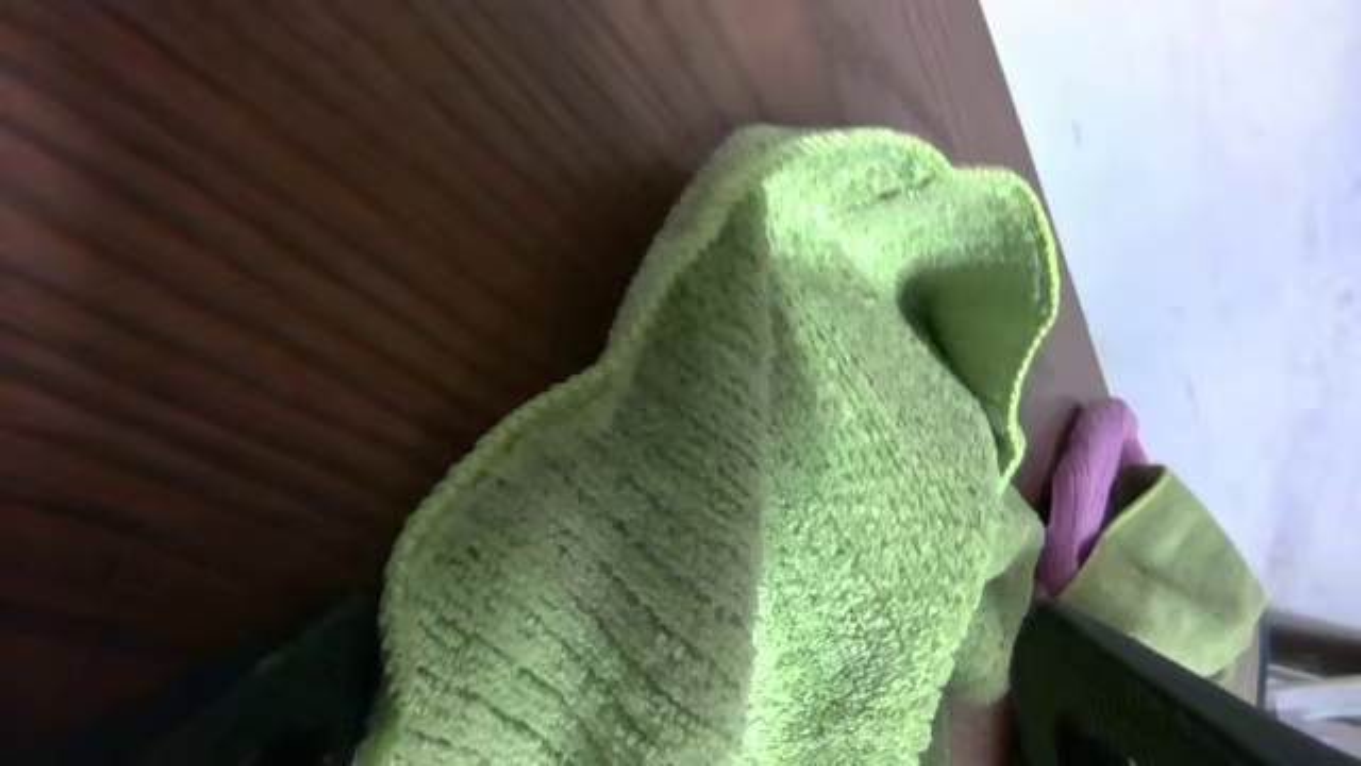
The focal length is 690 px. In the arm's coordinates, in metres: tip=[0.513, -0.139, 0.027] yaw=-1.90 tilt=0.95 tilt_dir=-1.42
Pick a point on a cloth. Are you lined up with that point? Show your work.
Cloth: at (711, 567)
Spot straight below the gripper: (613, 604)
Gap right in the picture ≈ 0.012 m
Gap up in the picture ≈ 0.004 m
Picture right, in the arm's axes = (cos(yaw), sin(yaw)) = (cos(-1.90), sin(-1.90)) = (-0.323, -0.946)
Picture up, in the arm's axes = (-sin(yaw), cos(yaw)) = (0.946, -0.323)
Move = gap right × picture right + gap up × picture up = 0.012 × (-0.323, -0.946) + 0.004 × (0.946, -0.323) = (0.000, -0.013) m
Target = tip + move = (0.513, -0.139) + (0.000, -0.013) = (0.513, -0.152) m
Distance to move = √(0.000² + (-0.013)²) = 0.013 m
Lined up (within 0.02 m)? 0.013 < 0.02, so yes
